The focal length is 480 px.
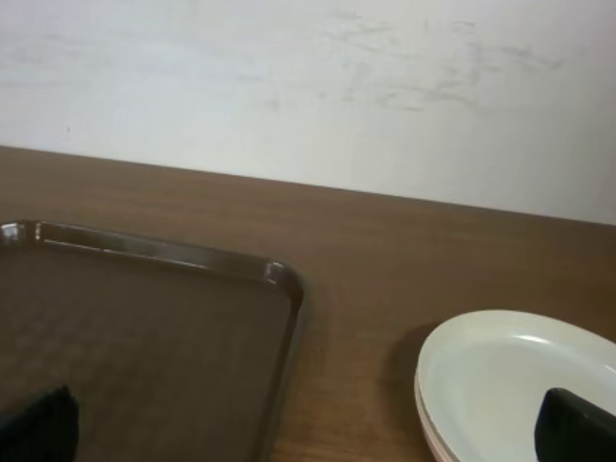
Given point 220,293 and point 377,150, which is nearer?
point 220,293

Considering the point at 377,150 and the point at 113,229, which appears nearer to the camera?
the point at 113,229

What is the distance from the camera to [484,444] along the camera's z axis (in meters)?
0.296

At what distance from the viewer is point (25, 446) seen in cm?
7.8

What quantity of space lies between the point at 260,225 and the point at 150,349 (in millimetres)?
215

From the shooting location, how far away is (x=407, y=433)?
304 mm

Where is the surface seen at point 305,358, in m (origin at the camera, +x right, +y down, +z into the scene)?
(-0.002, 0.094, 0.353)

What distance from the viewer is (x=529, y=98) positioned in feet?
1.864

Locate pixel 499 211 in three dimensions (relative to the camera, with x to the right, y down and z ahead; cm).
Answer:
(25.0, -2.5, 63.0)

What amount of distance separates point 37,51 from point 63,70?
0.117 feet

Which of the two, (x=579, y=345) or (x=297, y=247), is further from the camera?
(x=297, y=247)

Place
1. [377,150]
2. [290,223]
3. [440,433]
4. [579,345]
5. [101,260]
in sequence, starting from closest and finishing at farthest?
1. [440,433]
2. [579,345]
3. [101,260]
4. [290,223]
5. [377,150]

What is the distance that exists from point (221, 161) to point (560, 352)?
17.63 inches

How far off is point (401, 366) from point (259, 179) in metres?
0.356

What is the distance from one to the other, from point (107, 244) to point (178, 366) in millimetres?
172

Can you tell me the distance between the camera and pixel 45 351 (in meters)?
0.329

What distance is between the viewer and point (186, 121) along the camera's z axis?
0.615 metres

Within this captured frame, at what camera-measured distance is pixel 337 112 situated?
595 millimetres

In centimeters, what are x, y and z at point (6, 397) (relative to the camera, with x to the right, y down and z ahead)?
(-18.6, 10.3, 29.3)

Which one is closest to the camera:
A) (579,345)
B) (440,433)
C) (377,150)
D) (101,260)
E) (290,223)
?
(440,433)

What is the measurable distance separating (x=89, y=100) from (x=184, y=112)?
12.4 centimetres

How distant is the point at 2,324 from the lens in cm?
34.8

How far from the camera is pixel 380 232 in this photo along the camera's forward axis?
0.543 metres
